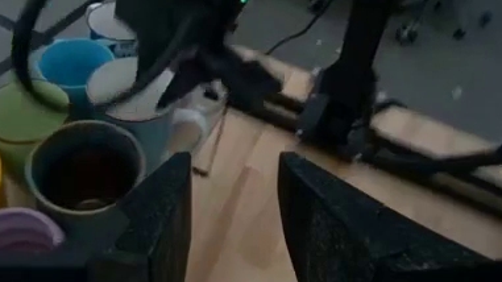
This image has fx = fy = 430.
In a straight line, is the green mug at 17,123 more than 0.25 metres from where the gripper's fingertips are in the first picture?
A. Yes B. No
A
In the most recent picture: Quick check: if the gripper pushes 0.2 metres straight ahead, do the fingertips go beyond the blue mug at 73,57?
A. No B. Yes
A
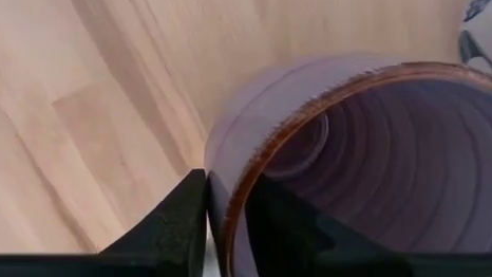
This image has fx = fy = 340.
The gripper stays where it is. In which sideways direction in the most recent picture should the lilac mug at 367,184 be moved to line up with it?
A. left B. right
A
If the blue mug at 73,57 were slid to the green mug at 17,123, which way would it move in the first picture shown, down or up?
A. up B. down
B
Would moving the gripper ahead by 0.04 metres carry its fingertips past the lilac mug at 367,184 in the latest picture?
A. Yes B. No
A
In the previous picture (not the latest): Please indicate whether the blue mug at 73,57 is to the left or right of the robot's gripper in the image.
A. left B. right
A
